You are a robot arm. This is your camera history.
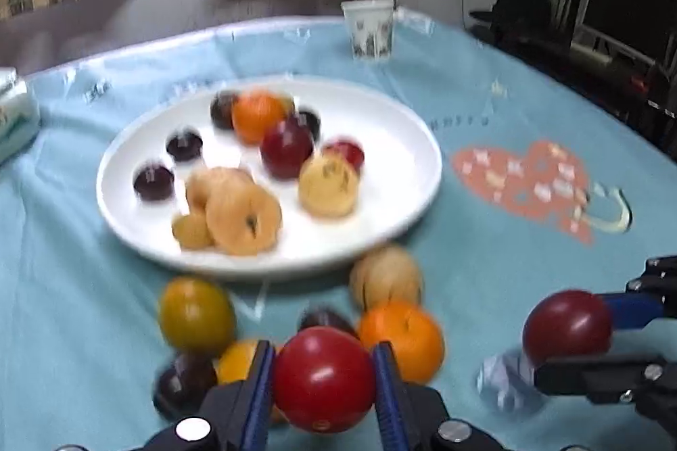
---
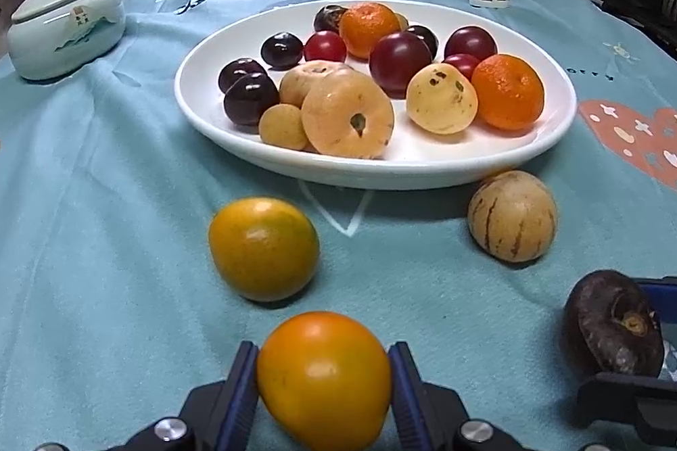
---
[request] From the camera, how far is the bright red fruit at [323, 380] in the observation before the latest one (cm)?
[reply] 10.5
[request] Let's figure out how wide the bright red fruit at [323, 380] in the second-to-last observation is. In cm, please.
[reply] 3.0
